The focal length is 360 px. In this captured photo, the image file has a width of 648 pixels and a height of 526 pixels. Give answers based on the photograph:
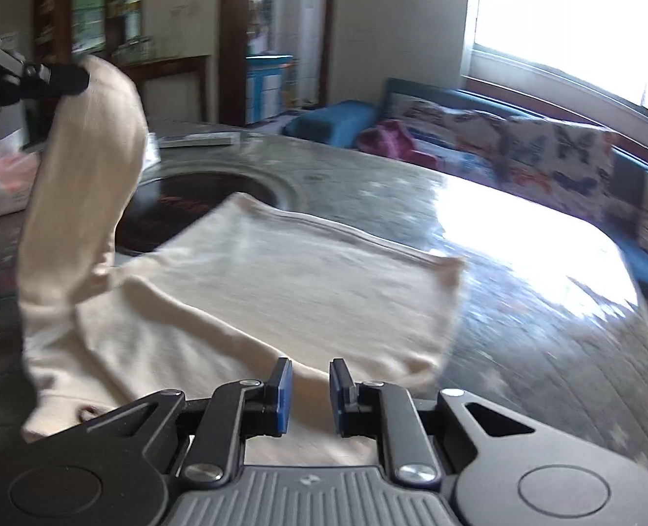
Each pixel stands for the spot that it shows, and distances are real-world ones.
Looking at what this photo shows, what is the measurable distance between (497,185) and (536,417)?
1559mm

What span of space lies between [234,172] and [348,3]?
1.830 m

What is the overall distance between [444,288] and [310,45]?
4483 mm

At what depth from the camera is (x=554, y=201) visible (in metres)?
1.475

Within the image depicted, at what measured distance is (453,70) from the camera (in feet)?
5.595

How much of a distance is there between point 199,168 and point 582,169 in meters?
1.737

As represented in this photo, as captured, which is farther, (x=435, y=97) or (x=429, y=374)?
(x=435, y=97)

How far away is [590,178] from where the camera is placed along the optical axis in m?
1.406

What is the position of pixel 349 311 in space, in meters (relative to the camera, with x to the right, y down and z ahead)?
(0.020, 0.038, 0.284)

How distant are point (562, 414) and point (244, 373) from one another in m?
0.236

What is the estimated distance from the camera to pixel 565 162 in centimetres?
143.9

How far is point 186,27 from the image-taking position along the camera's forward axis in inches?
83.80

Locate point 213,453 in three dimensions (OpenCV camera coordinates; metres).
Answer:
(-0.021, 0.036, 0.060)

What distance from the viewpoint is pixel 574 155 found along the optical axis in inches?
55.65

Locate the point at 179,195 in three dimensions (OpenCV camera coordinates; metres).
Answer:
(-0.194, -0.093, 0.457)

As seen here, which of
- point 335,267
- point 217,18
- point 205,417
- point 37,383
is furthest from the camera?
point 217,18

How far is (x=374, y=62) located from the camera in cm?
184.0

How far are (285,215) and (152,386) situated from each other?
0.256 meters

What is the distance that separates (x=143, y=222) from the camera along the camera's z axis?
1.290 ft

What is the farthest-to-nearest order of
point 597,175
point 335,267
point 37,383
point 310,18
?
1. point 310,18
2. point 597,175
3. point 335,267
4. point 37,383

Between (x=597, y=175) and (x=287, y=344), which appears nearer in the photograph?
(x=287, y=344)

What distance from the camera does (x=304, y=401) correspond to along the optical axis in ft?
0.672

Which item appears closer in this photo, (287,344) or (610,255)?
(287,344)
